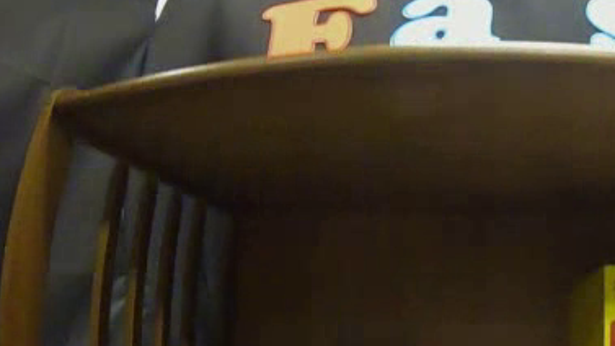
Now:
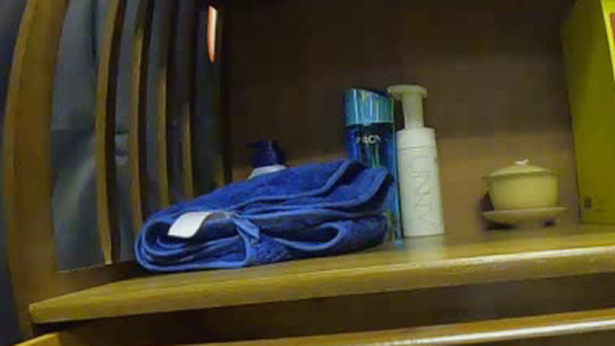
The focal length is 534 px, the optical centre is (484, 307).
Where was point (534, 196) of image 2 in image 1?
out of view
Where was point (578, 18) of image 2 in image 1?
[583, 306]
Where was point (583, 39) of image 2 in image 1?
[584, 332]
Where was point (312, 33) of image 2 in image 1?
[321, 259]
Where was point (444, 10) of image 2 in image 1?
[456, 253]
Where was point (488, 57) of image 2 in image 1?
[494, 314]
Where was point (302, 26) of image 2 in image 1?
[312, 249]
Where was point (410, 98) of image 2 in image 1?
out of view
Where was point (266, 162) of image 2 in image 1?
out of view
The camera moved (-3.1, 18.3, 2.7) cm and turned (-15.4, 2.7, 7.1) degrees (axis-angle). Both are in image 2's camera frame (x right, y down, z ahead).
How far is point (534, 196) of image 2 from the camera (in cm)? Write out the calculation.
Match in image 1: out of view, so can't triangulate
Depth: about 52.5 cm
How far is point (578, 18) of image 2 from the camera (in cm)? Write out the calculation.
Match in image 1: (583, 306)
Lens distortion: too large to triangulate
Depth: about 46.8 cm
